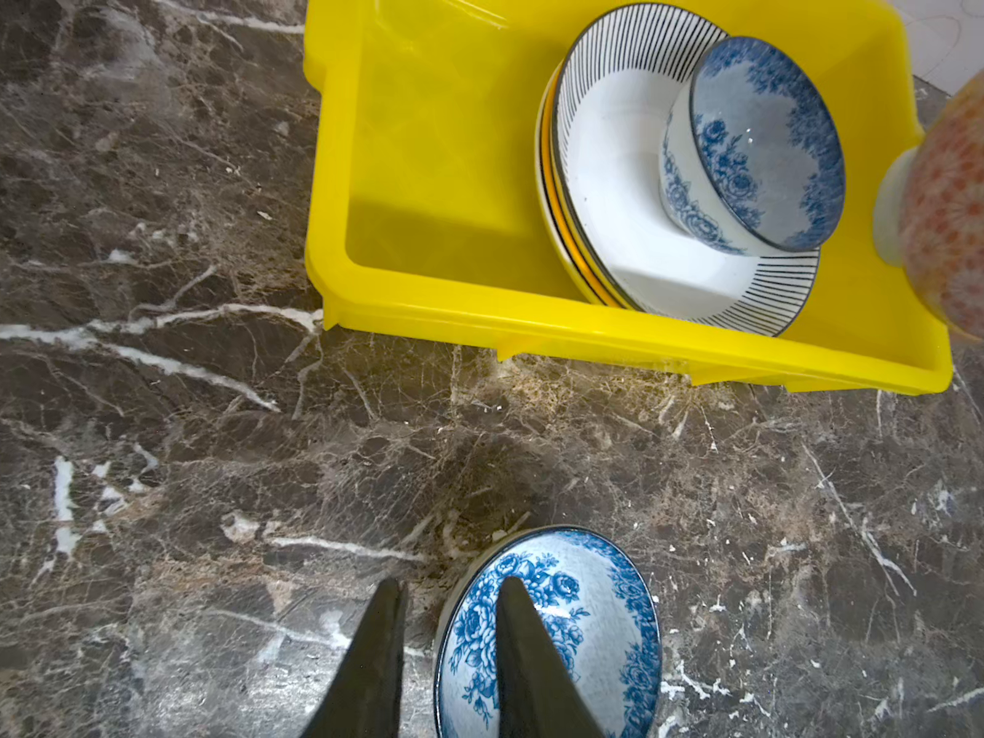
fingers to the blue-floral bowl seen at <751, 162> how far 0.324 meters
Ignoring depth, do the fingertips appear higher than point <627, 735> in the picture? yes
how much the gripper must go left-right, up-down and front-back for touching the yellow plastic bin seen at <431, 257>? 0.007 meters to the left / 0.033 meters up / 0.186 meters forward
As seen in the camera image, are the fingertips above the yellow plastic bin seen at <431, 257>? no
